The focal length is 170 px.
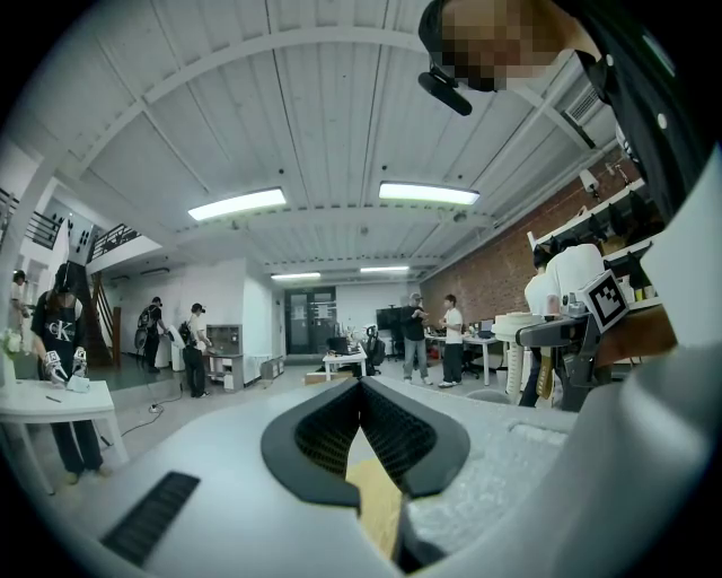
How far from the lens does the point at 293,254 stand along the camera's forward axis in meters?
3.805

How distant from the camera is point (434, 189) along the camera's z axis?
1597 mm

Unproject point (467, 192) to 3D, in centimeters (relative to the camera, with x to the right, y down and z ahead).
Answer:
(123.4, -112.2, 161.2)

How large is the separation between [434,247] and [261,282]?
447.8 cm

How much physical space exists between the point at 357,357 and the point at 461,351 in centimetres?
187.7

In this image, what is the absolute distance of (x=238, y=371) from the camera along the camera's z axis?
274.7cm

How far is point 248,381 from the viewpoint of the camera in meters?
2.989

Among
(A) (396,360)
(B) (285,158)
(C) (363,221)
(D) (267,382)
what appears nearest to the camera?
(B) (285,158)

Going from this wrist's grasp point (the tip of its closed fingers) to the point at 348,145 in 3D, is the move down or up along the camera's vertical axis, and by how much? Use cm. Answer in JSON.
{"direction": "up", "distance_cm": 152.1}

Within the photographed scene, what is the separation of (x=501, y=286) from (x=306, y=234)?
3.829 metres

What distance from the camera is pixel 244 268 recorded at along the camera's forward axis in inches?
130.74

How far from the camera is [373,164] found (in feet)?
5.503

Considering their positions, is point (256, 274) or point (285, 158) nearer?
point (285, 158)

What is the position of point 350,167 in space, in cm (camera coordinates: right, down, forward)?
(-11.1, -140.2, 170.5)

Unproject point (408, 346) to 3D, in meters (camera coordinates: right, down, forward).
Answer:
(0.916, 1.049, 3.044)

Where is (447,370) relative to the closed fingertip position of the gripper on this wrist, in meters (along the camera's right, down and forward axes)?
(1.543, 1.384, 2.566)

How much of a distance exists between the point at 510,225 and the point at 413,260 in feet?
8.343

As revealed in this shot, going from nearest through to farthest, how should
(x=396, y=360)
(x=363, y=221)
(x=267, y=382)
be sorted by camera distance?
(x=363, y=221), (x=267, y=382), (x=396, y=360)

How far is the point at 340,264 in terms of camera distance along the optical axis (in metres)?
4.363

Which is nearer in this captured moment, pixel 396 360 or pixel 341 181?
pixel 341 181

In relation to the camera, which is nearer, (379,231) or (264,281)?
(379,231)

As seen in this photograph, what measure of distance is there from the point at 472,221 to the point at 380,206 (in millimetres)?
1702

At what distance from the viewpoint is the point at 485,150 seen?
1.356 meters

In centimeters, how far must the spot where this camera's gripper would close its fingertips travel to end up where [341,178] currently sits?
226.5

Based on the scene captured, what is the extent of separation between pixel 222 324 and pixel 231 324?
0.215 m

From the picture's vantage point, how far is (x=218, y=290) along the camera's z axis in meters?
3.124

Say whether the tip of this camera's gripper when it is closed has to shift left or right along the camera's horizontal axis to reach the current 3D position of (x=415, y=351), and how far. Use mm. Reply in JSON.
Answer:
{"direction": "right", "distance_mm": 1141}
